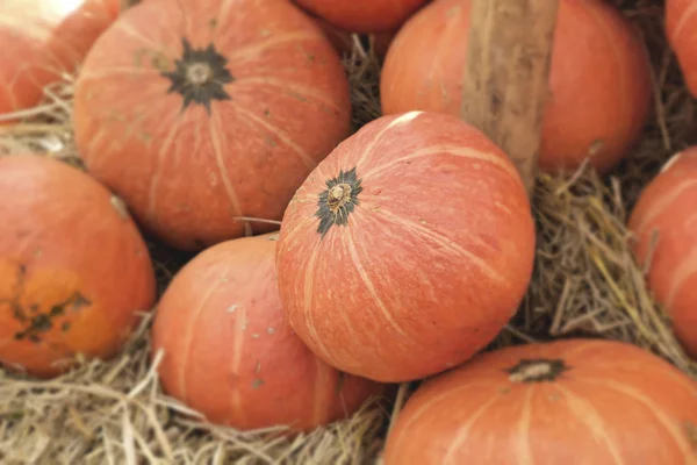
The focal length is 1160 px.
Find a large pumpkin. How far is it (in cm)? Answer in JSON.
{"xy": [406, 249], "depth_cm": 90.6}
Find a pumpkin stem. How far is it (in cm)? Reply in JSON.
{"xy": [537, 370], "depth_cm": 97.0}
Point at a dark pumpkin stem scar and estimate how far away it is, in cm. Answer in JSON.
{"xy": [200, 76], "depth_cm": 118.6}
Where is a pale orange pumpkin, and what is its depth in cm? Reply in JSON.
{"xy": [245, 345], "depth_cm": 107.5}
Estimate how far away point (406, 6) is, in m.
1.260
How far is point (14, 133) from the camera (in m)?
1.395
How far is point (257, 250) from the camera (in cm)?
113.1
